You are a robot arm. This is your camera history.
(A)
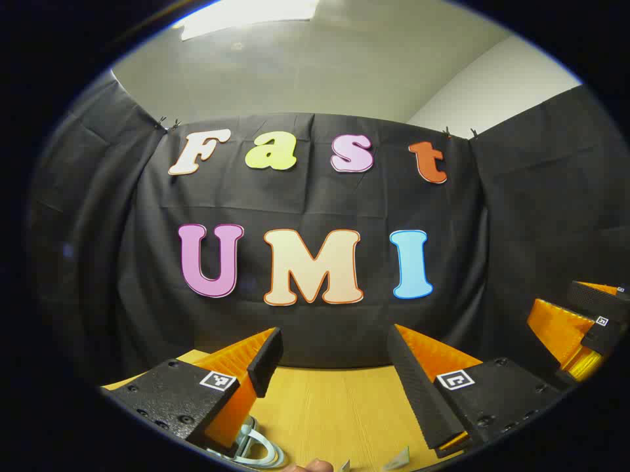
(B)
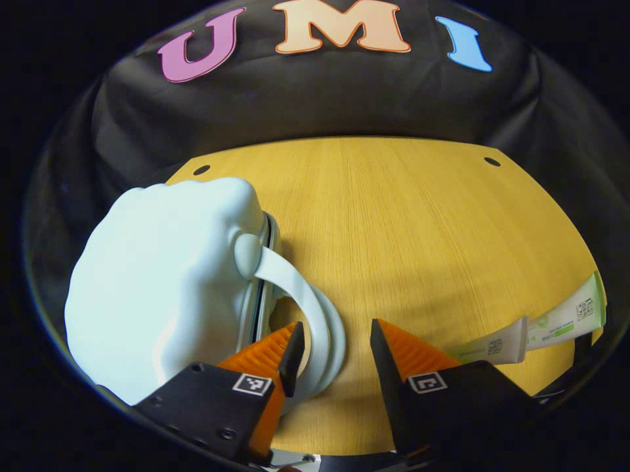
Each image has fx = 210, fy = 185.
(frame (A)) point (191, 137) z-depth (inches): 32.3
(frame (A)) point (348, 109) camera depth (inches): 77.4
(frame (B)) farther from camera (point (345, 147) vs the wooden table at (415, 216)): point (345, 147)
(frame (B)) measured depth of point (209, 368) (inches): 2.7
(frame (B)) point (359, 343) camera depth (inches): 7.4
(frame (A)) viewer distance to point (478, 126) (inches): 34.5
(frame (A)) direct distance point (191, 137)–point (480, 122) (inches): 67.0
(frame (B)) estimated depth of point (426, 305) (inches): 8.0
